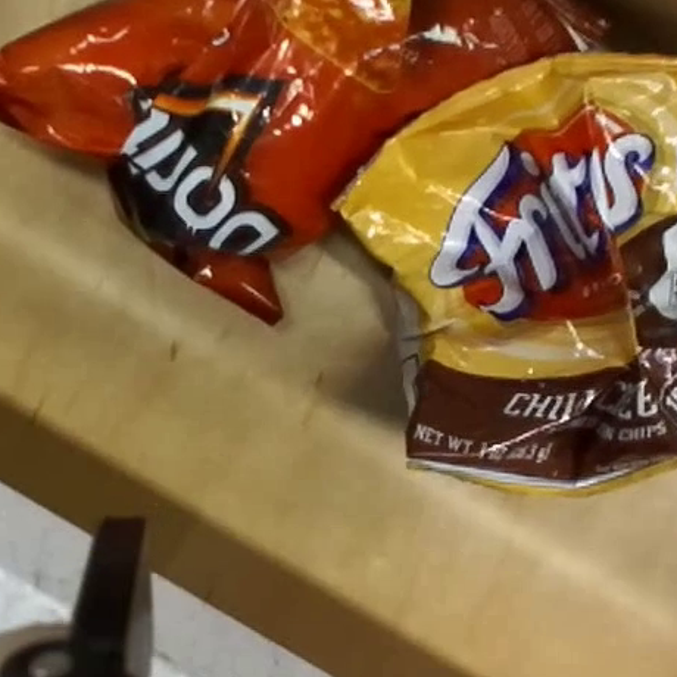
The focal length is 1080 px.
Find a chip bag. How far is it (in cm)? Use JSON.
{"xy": [585, 383], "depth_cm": 28.6}
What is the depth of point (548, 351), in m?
0.289
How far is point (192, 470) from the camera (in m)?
0.362
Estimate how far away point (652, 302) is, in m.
0.304
